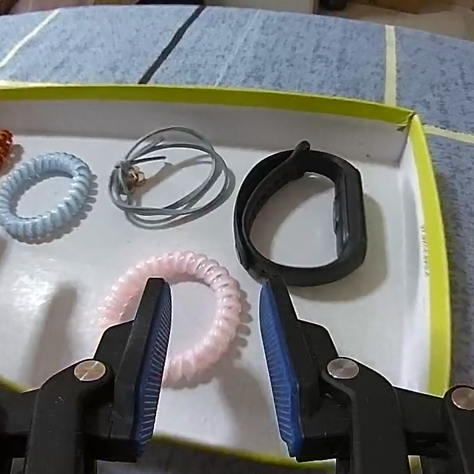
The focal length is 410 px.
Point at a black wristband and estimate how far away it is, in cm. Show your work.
Position in the image: (287, 166)
Endpoints: (234, 220), (363, 208)
Size in the image = √((363 - 234)² + (220 - 208)²) = 130 px
Real size ≈ 5.2 cm
Distance = focal length · real size / size in the image = 410 · 5.2 / 130 = 16.4 cm
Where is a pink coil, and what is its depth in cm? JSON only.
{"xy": [187, 365], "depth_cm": 13.7}
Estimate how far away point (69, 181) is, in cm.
21.0
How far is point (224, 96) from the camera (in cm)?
19.7
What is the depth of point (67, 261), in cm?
17.7
